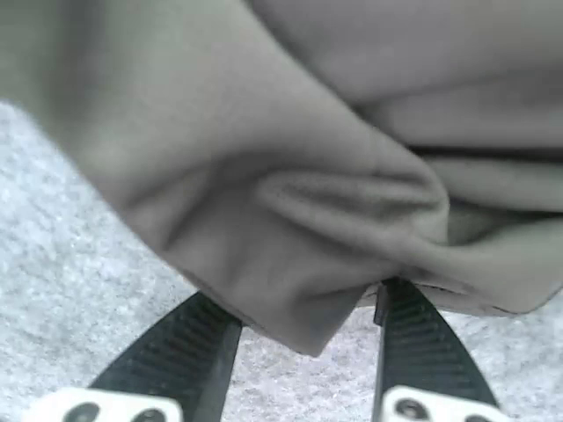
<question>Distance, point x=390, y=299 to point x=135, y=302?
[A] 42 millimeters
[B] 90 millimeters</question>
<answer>B</answer>
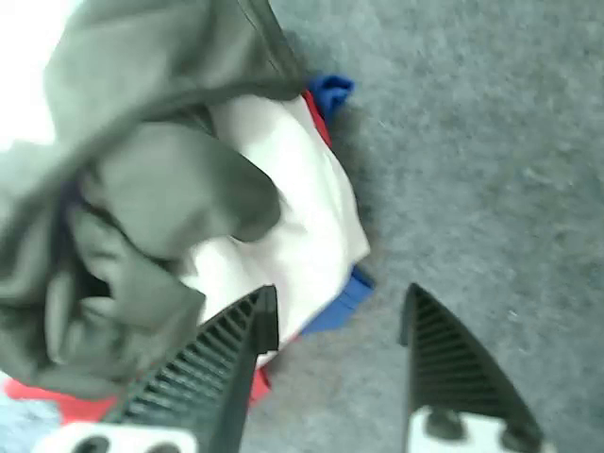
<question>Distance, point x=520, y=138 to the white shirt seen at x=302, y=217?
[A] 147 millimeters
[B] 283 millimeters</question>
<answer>A</answer>
